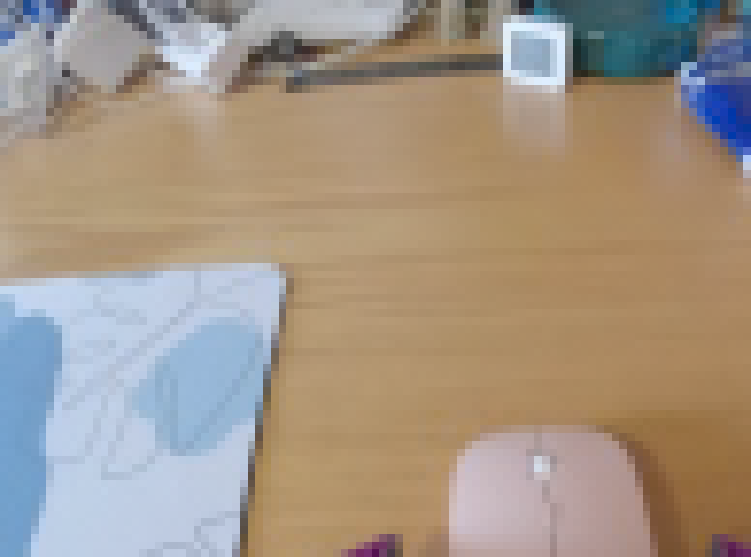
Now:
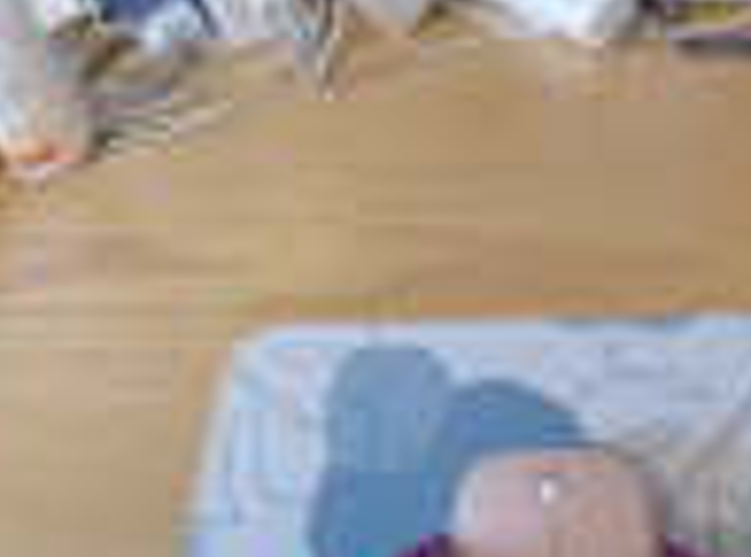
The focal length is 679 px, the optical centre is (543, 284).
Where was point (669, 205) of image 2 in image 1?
[195, 197]
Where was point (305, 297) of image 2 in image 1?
out of view
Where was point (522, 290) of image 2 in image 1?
[76, 260]
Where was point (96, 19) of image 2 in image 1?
out of view
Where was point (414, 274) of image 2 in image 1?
[28, 255]
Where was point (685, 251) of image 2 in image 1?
[185, 228]
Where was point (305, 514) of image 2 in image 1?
out of view
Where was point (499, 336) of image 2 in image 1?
[49, 288]
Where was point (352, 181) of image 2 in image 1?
[27, 200]
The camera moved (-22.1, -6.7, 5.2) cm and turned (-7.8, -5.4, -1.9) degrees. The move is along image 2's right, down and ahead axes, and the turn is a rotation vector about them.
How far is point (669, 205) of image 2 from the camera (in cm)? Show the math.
Match in image 1: (195, 197)
Lens distortion: too large to triangulate
Estimated depth ≈ 30.5 cm
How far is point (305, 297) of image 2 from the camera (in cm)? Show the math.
Match in image 1: out of view, so can't triangulate
Estimated depth ≈ 28.4 cm
